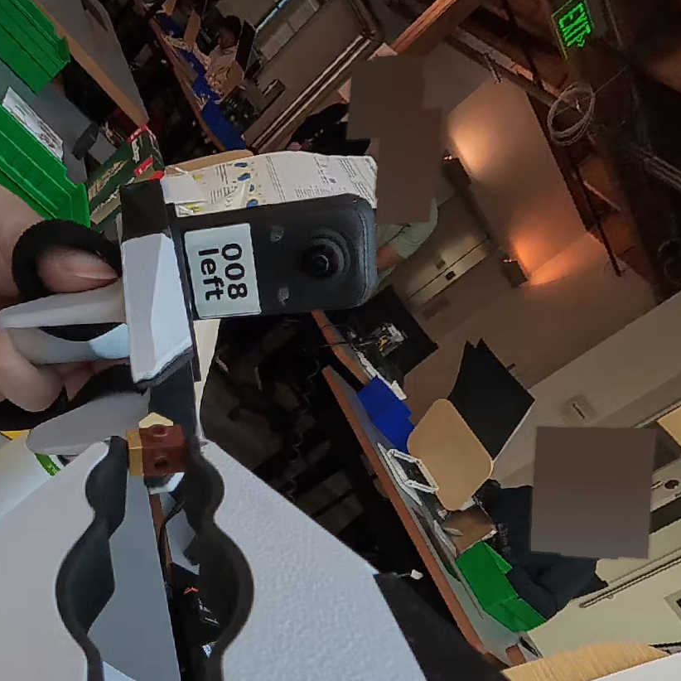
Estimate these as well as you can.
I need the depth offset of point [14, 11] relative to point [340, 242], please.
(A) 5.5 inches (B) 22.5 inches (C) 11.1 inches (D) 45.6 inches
(D) 45.6 inches

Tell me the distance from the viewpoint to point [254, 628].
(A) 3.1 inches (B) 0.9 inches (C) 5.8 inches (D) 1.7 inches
(A) 3.1 inches

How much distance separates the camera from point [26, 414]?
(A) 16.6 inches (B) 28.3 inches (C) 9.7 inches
(C) 9.7 inches

